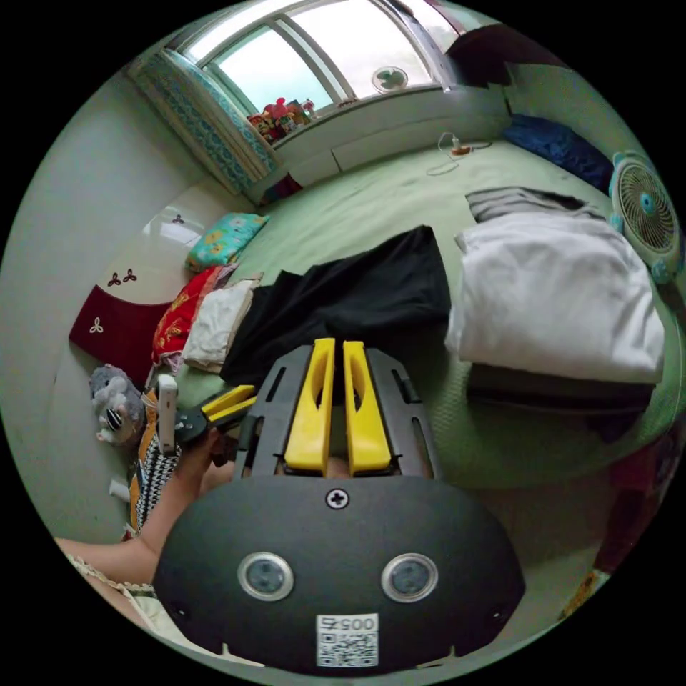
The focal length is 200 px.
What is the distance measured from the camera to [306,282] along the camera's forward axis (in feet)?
1.544

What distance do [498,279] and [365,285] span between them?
0.254m

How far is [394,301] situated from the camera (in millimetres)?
306

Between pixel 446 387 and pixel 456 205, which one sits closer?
pixel 446 387

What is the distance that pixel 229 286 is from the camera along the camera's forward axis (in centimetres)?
69.5

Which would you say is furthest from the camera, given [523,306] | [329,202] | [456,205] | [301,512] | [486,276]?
[329,202]

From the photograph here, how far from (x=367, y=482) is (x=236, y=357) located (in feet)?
1.648

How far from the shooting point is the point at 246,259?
2.855 feet

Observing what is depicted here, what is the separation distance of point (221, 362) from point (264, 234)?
31.84 inches

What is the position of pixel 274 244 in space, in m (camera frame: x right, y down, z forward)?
(-0.309, -0.443, 0.770)

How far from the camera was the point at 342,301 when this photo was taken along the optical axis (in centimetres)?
38.4

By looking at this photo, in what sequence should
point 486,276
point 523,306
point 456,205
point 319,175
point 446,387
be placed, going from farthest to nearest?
point 319,175
point 456,205
point 446,387
point 486,276
point 523,306

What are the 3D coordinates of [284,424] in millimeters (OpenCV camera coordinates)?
(-23, 29, 69)

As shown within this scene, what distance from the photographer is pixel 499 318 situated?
0.452ft

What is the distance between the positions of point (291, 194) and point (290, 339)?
58.74 inches

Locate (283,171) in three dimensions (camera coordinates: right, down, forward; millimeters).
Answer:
(-467, -1306, 1102)

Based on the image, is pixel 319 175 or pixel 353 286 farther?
pixel 319 175

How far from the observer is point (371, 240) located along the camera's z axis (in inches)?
17.86

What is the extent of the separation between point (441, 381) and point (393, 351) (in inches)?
3.15

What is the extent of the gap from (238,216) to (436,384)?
1453 mm

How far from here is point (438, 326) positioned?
25.9cm

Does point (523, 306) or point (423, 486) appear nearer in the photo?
point (423, 486)

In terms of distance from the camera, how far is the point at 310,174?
3.668ft
